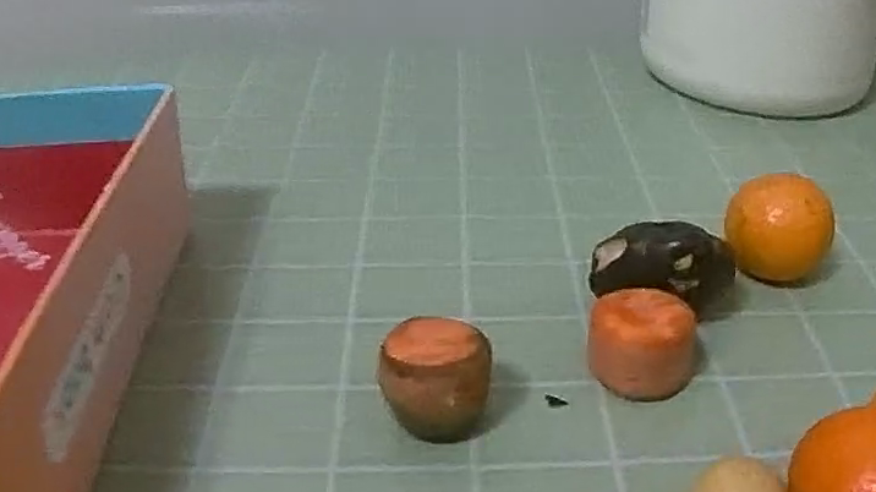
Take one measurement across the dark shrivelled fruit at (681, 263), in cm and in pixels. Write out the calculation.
True span ≈ 4.3 cm
Edges: (593, 253), (733, 270)
Span in the image = √((733 − 593)² + (270 − 253)²) = 141 px
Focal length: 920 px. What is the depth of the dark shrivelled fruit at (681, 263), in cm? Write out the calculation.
Depth = focal length × true span / span in the image = 920 × 4.3 / 141 = 28.1 cm
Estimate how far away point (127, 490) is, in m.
0.212
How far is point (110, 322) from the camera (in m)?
0.230
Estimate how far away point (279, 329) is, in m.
0.274
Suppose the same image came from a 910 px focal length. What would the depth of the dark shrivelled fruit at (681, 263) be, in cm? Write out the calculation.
Depth = focal length × true span / span in the image = 910 × 4.3 / 141 = 27.8 cm
